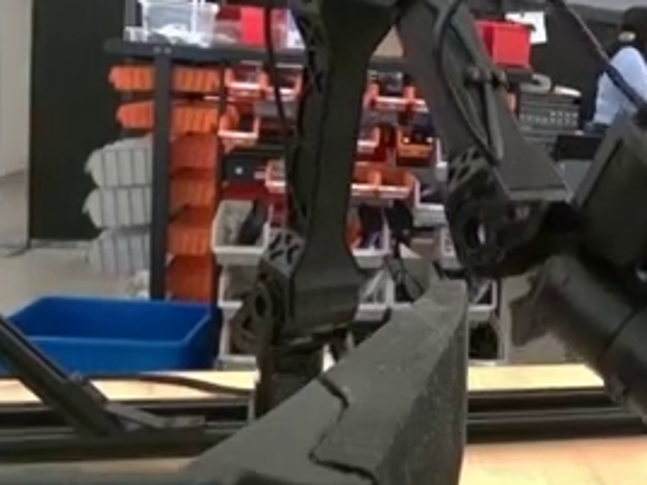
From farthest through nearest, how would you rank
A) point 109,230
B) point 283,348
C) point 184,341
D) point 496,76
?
point 109,230, point 184,341, point 283,348, point 496,76

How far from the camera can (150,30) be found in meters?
2.703

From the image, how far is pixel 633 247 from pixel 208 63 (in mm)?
2292

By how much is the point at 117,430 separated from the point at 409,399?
0.628 metres

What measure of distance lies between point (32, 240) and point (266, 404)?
4157 millimetres

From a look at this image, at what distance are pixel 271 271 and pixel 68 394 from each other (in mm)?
177

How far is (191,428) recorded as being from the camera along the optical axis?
667 mm

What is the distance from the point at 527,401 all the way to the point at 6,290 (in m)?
3.420

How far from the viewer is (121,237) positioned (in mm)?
2806

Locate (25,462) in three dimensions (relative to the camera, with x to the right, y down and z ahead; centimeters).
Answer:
(-21.8, 16.4, 66.3)

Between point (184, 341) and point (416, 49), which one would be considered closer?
point (416, 49)

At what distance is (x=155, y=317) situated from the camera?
245.0cm

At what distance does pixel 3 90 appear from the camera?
17.838 feet

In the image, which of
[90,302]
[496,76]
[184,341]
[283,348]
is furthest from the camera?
[90,302]

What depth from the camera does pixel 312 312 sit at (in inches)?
25.21

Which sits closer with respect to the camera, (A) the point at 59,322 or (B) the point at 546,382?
(B) the point at 546,382

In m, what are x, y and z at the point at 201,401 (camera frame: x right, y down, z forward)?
(-0.099, 0.136, 0.722)

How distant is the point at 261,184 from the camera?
2.360m

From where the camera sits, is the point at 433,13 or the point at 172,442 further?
the point at 172,442

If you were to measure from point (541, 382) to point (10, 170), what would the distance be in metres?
5.385

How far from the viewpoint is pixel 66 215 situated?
455.1cm

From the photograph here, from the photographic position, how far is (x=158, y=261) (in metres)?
2.731

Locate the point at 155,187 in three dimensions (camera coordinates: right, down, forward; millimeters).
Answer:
(-516, -184, 2653)
